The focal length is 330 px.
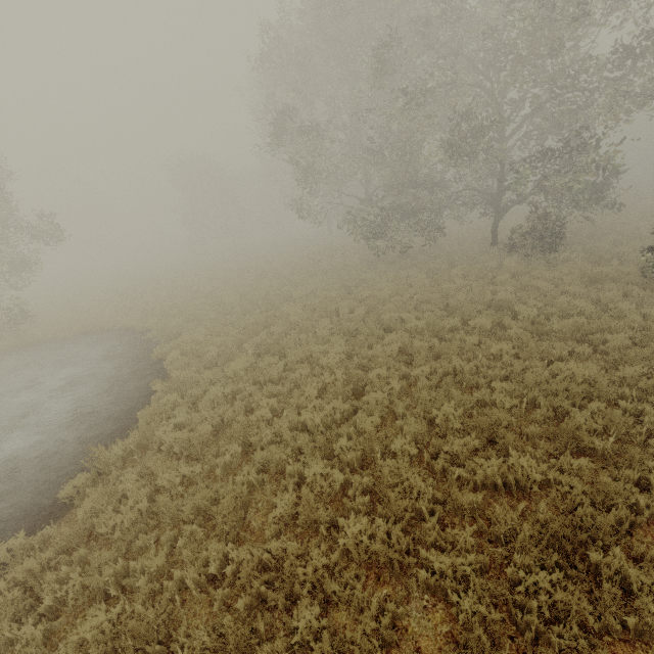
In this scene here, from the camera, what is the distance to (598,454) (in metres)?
5.23

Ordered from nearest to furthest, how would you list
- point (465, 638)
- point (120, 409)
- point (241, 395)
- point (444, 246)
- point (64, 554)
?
1. point (465, 638)
2. point (64, 554)
3. point (241, 395)
4. point (120, 409)
5. point (444, 246)

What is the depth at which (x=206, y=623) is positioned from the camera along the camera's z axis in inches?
166

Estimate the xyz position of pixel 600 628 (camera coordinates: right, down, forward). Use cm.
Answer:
(295, 326, 353)

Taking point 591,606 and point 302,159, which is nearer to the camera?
point 591,606

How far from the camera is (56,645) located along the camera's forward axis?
4258 millimetres

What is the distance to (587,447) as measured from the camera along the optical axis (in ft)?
17.5

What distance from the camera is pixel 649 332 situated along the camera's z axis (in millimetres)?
8195

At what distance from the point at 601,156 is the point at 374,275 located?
417 inches

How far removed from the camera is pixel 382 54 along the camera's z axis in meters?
13.7

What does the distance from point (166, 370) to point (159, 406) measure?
3.28 m

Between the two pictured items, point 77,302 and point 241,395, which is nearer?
point 241,395

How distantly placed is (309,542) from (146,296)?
22262 mm

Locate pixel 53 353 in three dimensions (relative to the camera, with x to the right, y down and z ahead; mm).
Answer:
(-13257, 1264, 15859)

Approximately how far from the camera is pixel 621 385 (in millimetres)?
6652

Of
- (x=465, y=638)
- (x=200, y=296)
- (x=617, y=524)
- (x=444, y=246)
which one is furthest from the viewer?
(x=444, y=246)

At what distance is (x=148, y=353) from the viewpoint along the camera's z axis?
1375cm

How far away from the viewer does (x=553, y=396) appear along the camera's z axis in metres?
6.76

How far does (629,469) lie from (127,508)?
26.7ft

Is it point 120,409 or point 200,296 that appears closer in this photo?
point 120,409

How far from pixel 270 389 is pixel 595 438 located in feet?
22.9

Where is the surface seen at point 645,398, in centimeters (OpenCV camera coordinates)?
(634, 141, 651)
